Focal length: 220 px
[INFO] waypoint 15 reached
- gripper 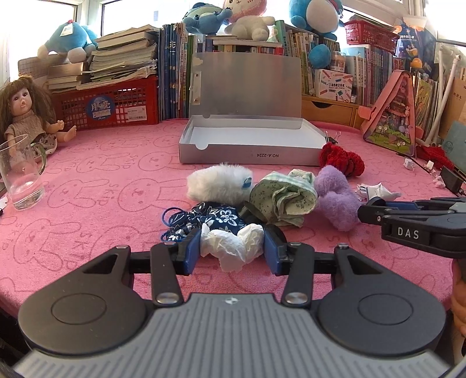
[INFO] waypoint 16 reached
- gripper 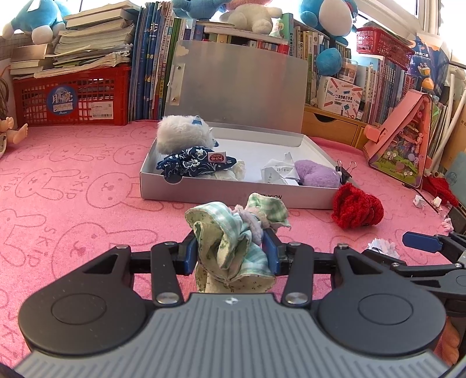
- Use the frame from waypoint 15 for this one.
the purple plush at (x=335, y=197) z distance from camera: 0.214 m
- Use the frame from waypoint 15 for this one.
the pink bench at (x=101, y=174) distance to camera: 0.318 m
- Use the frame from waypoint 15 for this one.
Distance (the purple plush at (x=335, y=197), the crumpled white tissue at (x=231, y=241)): 0.136 m
